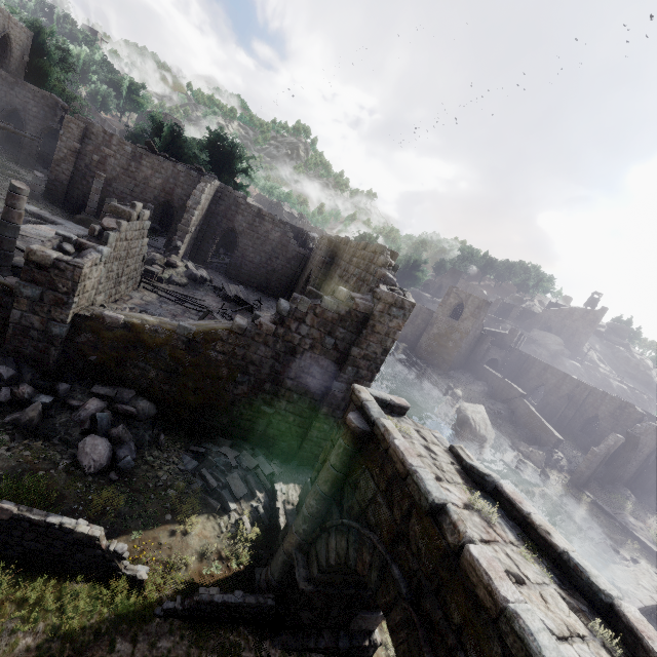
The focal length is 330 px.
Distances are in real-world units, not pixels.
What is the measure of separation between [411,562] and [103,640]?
5475 millimetres

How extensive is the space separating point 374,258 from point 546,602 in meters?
11.4

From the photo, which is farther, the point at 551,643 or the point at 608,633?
the point at 608,633

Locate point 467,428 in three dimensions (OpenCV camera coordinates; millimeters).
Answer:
(12908, 9288, 30484)

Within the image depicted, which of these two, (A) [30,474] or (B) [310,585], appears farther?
(A) [30,474]

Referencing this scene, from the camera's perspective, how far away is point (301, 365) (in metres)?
11.7

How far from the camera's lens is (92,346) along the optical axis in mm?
10172

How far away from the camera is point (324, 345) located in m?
11.6

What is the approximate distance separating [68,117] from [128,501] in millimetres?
28116

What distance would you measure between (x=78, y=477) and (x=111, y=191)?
25.2 meters

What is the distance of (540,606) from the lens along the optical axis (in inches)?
166

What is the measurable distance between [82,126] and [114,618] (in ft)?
98.7

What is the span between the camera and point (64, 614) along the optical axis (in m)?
5.57

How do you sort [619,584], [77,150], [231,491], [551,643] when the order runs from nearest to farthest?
[551,643]
[231,491]
[619,584]
[77,150]

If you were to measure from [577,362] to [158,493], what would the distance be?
84.9 m

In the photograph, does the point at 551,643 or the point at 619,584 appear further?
the point at 619,584

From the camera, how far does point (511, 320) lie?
79500mm

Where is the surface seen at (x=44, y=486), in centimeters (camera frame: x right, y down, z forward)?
(-624, 346, 722)

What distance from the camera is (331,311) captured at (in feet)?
36.9

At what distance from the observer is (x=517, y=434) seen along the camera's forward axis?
35.7m

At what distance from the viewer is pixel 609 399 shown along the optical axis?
3878 centimetres

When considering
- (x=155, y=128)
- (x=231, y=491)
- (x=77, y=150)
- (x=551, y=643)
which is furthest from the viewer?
(x=155, y=128)

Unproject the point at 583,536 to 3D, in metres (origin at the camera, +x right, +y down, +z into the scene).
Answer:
(18.97, 15.45, 24.42)
